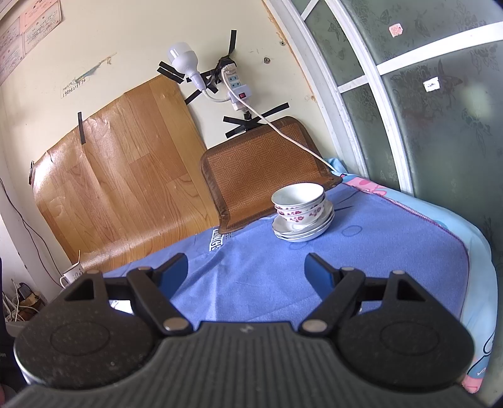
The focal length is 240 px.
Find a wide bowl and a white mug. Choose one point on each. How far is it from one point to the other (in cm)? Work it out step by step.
Wide bowl: pixel (301, 194), depth: about 42.3 cm
White mug: pixel (75, 269), depth: about 66.9 cm
Gap across the image: about 76.8 cm
Depth gap = 66.9 - 42.3 = 24.6 cm
Distance = sqrt(gap across the image^2 + depth gap^2) = sqrt(76.8^2 + 24.6^2) = 80.6 cm
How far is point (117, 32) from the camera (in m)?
0.614
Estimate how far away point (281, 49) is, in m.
0.687
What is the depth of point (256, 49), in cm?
68.1
